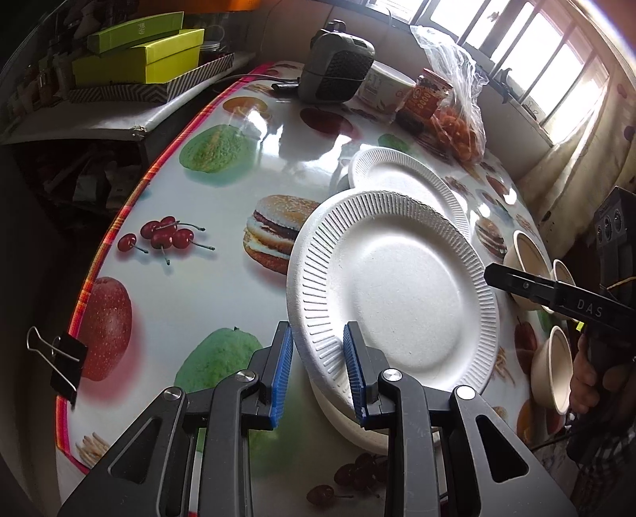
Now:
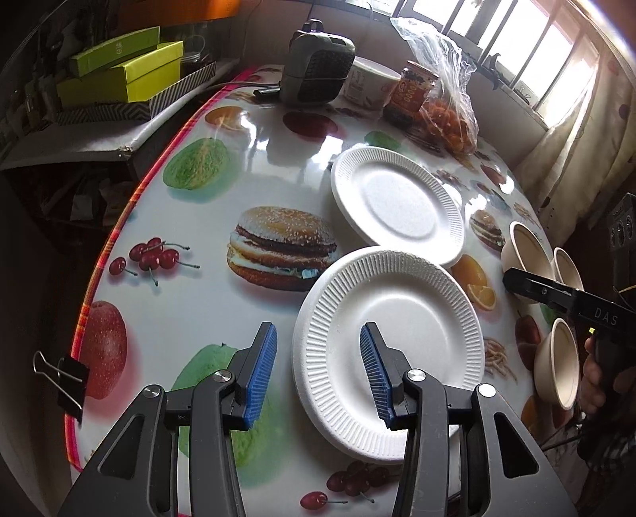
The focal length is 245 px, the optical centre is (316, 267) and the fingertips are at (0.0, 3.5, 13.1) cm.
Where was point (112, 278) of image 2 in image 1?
[120, 255]
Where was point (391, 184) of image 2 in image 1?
[404, 185]
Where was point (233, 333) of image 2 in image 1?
[246, 317]
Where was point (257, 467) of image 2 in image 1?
[266, 457]
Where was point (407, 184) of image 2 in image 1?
[418, 186]
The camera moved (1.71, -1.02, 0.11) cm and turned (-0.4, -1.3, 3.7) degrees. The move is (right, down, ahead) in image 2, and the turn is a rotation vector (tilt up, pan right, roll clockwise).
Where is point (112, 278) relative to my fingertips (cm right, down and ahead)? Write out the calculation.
Match in image 1: (120, 255)
Lens distortion: too large to triangulate
Depth: about 15.2 cm
Right of the camera: about -17.1 cm
Down from the camera: about 1.0 cm
From the fingertips = (right, down, depth) - fingertips = (-17.1, 1.0, 15.2) - (0.0, 3.5, 13.1) = (-17.1, -2.5, 2.1) cm
Would closing now pinch that exact spot? no
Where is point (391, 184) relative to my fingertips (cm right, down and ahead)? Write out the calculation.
Match in image 1: (404, 185)
Lens distortion: too large to triangulate
Depth: about 27.3 cm
Right of the camera: about 9.0 cm
Down from the camera: about -10.0 cm
From the fingertips = (right, down, depth) - fingertips = (9.0, -10.0, 27.3) - (0.0, 3.5, 13.1) = (9.0, -13.5, 14.2) cm
Would closing now pinch that exact spot? no
